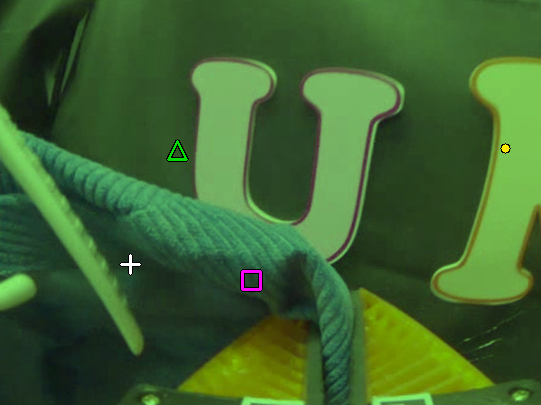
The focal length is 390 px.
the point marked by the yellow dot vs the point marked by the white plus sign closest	the point marked by the white plus sign
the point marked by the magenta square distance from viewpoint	4.4 inches
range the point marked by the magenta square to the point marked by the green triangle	19.1 inches
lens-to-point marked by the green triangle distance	22.3 inches
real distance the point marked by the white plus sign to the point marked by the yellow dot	13.4 inches
